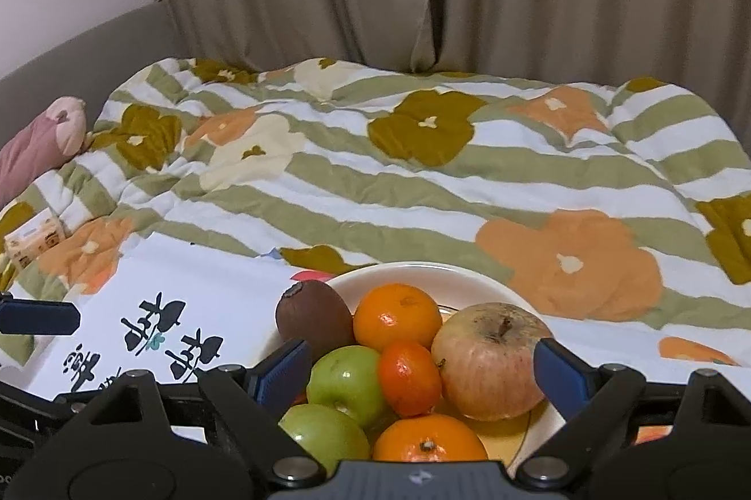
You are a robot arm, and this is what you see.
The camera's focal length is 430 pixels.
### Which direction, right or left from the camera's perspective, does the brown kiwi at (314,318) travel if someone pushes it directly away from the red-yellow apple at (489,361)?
left

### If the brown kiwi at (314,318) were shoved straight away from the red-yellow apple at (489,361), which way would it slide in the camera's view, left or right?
left

